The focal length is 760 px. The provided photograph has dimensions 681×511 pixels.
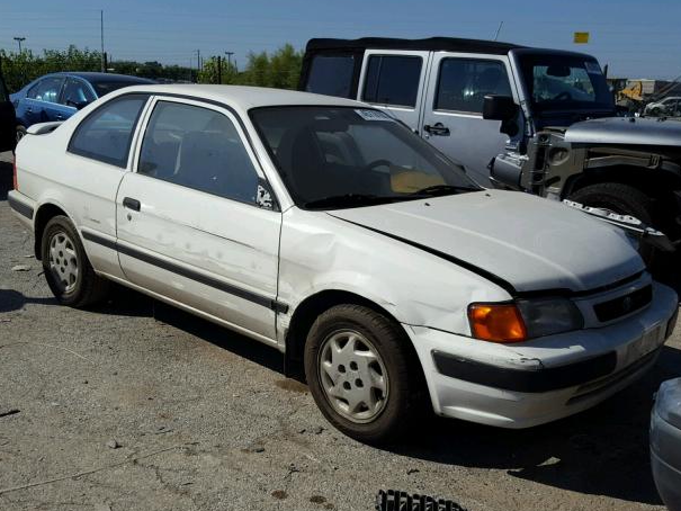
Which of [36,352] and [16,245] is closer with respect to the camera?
[36,352]

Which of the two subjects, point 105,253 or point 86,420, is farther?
point 105,253

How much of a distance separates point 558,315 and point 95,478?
2028 millimetres

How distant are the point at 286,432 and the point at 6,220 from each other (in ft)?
19.7

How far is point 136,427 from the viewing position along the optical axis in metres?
3.58

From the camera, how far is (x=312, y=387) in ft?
12.0

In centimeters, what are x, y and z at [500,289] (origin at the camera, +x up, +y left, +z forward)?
(-14, -64, 305)

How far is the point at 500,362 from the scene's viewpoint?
9.80 ft

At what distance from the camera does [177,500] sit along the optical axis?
2.99 meters

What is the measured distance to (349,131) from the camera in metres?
4.39

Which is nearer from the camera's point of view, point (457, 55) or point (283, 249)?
point (283, 249)

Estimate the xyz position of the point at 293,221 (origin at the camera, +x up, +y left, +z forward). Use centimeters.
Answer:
(16, 23, 363)

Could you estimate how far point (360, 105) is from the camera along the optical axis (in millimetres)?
4763

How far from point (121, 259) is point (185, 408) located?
1193 mm

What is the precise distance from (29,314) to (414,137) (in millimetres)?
2851

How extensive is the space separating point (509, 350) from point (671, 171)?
352 cm

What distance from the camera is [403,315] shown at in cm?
319

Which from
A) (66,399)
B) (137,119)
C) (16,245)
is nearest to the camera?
(66,399)

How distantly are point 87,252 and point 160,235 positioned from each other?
0.90 m

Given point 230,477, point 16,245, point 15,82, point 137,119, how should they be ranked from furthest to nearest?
point 15,82
point 16,245
point 137,119
point 230,477

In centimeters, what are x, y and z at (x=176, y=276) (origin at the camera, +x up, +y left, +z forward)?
(-12, 91, 419)

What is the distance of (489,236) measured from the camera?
3.45 m

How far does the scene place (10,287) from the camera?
5741 millimetres
